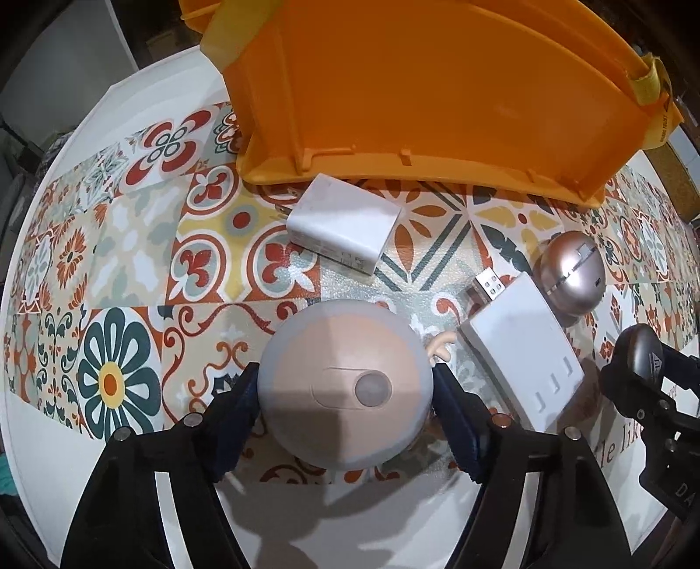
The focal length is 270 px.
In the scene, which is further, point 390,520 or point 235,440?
point 390,520

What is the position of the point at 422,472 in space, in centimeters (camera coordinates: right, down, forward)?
(3.7, 8.5, 10.8)

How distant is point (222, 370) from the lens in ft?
0.40

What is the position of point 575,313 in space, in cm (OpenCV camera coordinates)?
(13.5, 0.9, 11.6)

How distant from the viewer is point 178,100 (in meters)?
0.20

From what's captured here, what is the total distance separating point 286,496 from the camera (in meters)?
0.10

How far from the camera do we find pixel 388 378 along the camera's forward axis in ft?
0.29

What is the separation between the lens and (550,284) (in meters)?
0.12

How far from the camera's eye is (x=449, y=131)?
120mm

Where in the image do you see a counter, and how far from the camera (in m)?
(131, 254), 0.138 m

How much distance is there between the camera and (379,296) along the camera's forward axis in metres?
0.13

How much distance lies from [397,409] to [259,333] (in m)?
0.07

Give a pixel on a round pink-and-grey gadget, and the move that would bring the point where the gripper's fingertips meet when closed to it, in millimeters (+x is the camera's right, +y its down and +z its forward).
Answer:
[345, 389], offset (0, -4, -43)

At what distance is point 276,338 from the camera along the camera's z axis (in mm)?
99

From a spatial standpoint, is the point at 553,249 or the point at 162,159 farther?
the point at 162,159

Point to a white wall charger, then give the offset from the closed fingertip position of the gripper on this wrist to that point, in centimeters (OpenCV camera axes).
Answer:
(344,223), offset (-0.1, -6.8, -1.2)

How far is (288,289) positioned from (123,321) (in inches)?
4.42

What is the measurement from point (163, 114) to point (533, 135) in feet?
1.09

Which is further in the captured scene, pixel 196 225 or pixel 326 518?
pixel 196 225

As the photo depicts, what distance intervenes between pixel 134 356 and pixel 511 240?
0.790ft
